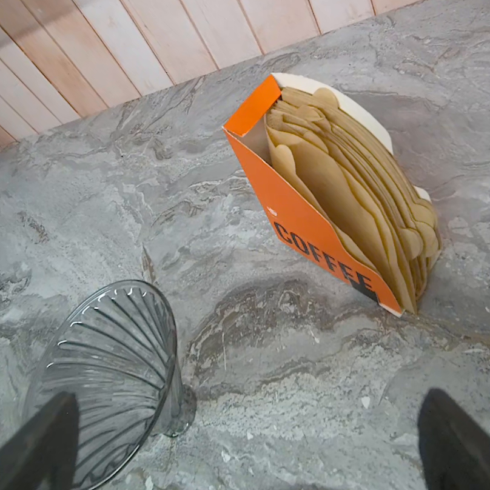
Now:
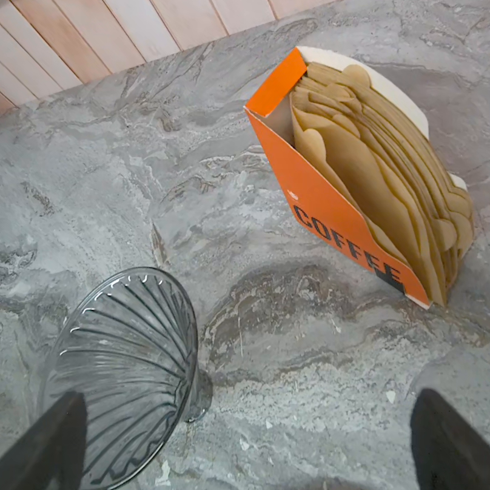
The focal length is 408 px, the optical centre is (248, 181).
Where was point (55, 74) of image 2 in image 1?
[54, 109]
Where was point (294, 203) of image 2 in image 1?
[274, 220]
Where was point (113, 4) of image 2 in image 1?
[110, 42]
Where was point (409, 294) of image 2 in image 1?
[382, 303]
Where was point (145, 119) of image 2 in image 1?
[138, 149]
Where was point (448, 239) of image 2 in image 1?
[415, 248]
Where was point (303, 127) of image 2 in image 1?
[275, 143]
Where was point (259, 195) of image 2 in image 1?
[244, 216]
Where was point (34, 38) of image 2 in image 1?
[35, 75]
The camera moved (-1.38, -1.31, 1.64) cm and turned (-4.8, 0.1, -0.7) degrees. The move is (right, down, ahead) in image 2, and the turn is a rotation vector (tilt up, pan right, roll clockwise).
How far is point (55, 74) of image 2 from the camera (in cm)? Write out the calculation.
Same point in image 1: (54, 109)
Lens distortion: small, but non-square pixels can throw off triangulation
Depth by eye ≈ 66.8 cm
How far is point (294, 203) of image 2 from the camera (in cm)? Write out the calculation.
Same point in image 1: (274, 220)
Lens distortion: small
Corrected for the turn = (274, 220) rotated by (4.8, -0.1, 0.7) degrees = (273, 186)
Parallax in x = 273 − 294 = -21 px
Pixels from centre = 273 − 248 = 25 px
Depth = (focal length × move right − pixels from centre × move ahead) / parallax = (408 × (-1.38) − 25 × 1.64) / (-21) = (-563.04 − 41) / (-21) = -604.04 / (-21) = 28.8 cm
